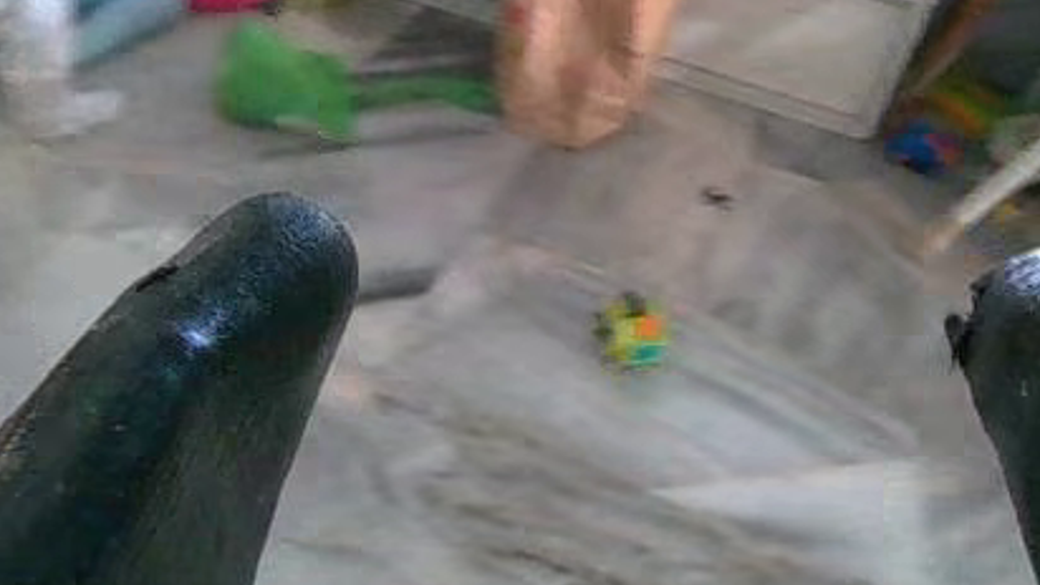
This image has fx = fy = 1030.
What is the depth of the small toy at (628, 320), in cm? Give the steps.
Real size ≈ 8.9 cm
Edge pixels: (626, 293), (634, 368)
Size in pixels = √((634 - 626)² + (368 - 293)²) = 75 px
Depth = focal length × real size / size in pixels = 1030 × 8.9 / 75 = 122.2 cm
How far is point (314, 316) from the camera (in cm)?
9.7
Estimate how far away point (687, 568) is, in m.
1.018
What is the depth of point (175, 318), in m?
0.077
